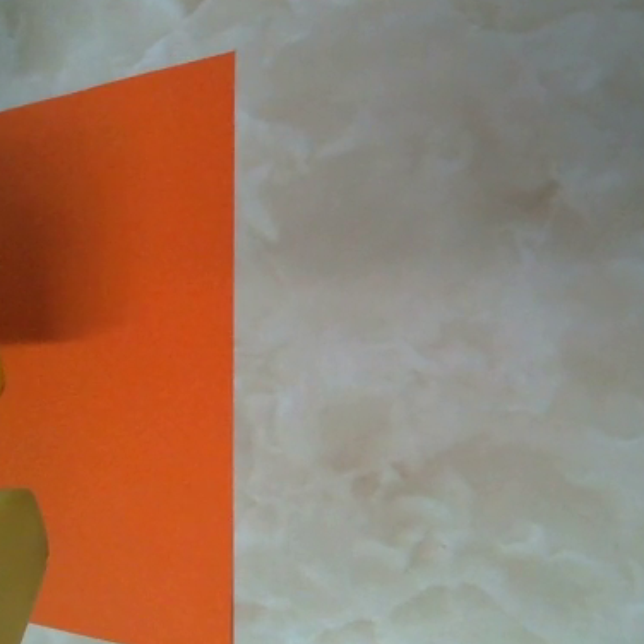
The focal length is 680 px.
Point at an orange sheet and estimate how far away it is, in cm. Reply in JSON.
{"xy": [60, 228], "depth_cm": 25.4}
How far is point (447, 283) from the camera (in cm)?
18.5
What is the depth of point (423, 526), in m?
0.181
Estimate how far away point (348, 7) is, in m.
0.208
